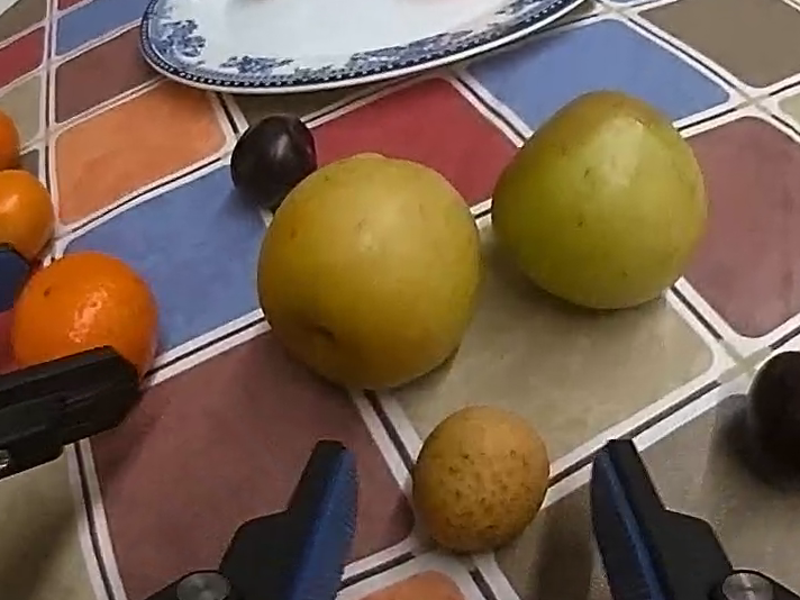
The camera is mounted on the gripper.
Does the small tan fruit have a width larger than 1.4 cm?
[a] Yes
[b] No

a

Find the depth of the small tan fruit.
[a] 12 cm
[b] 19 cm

a

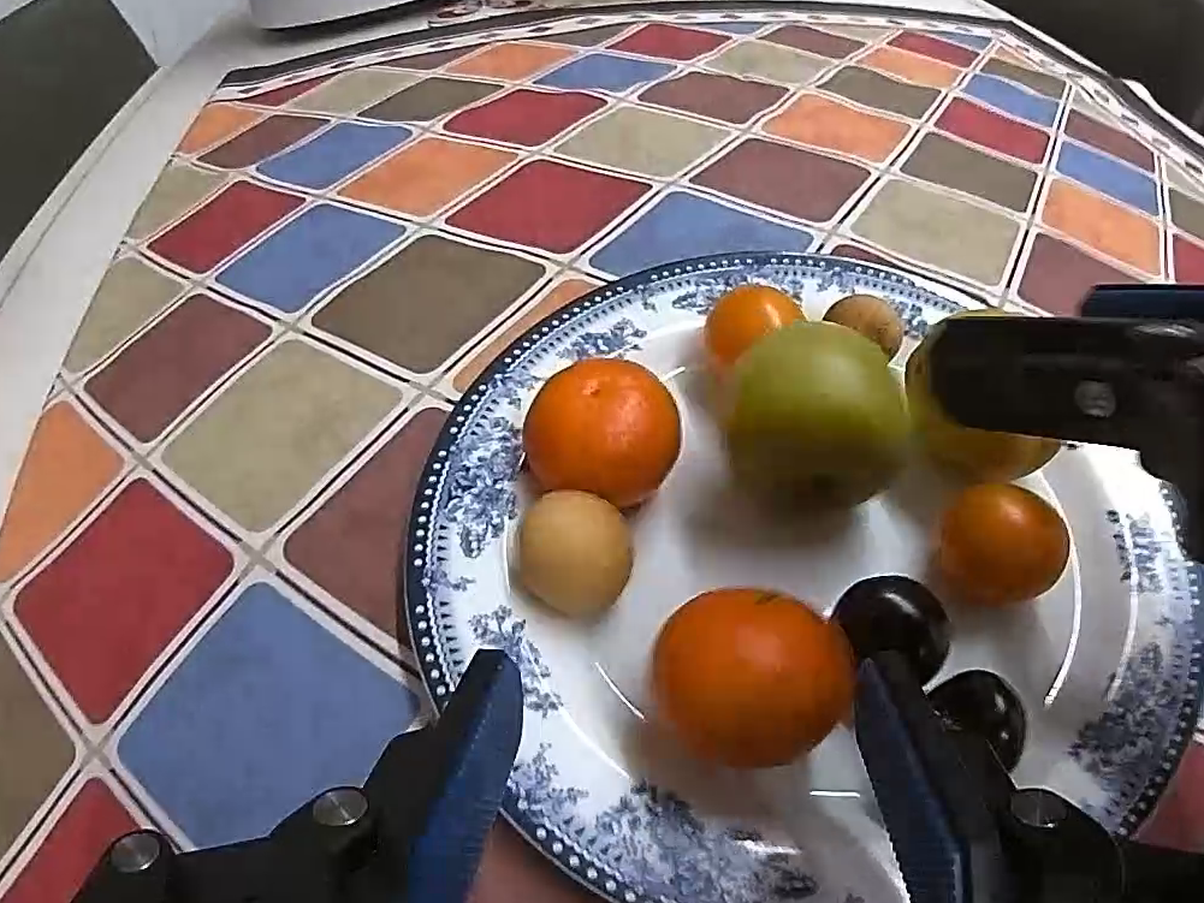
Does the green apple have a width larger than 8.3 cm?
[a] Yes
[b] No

b

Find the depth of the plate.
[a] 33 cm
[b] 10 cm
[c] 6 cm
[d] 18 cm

d

